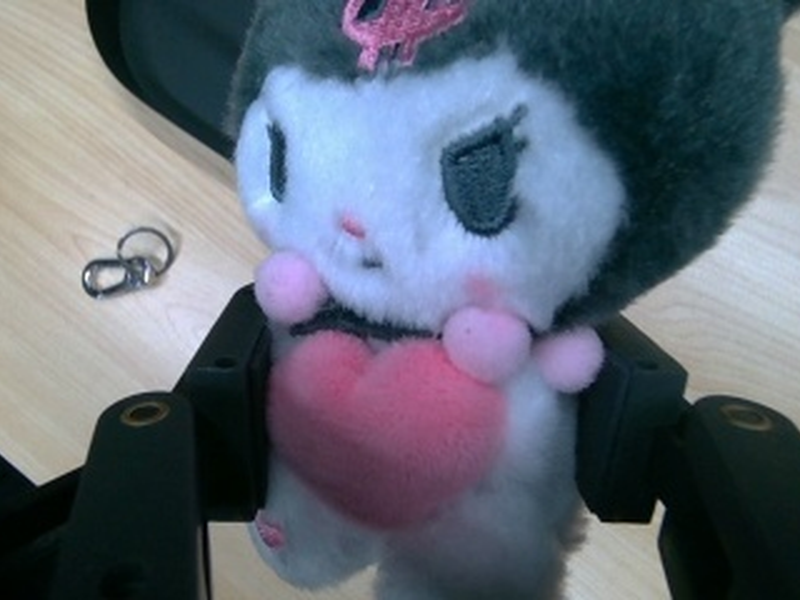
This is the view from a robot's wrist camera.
From the lens, the plush toy is about 61 millimetres away.
The pink heart is approximately 31 millimetres in width.
Between the pink heart at pixel column 383, row 418 and the plush toy at pixel column 501, row 153, the distance is 37 millimetres.
